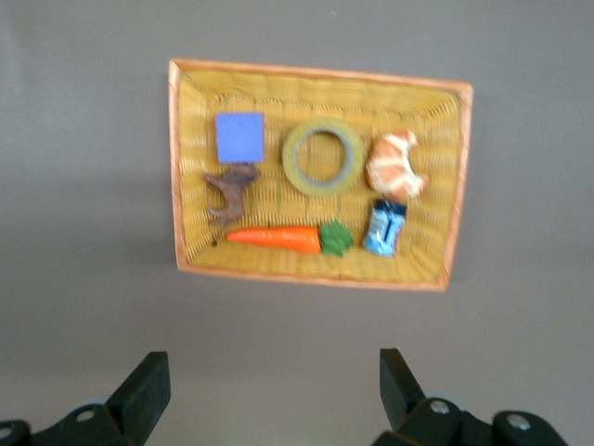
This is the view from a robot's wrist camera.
Prompt: does the tape at <351, 171> fall within 93 cm of gripper tips
Answer yes or no.
Response: yes

Prompt: Tell me whether the hand should shift up or down, as the wrist camera sees it, to point at the brown basket at <380, 104>.
Response: up

Prompt: How would you describe where the purple cube at <239, 130> is, relative to the fingers, on all three gripper axes (centimetres)?
Response: 6.4 cm left, 14.6 cm up, 32.4 cm forward

Prompt: How far left/right must the TCP travel to sit in line with the brown basket at <380, 104> (centimetres)?
Response: 12.8 cm right

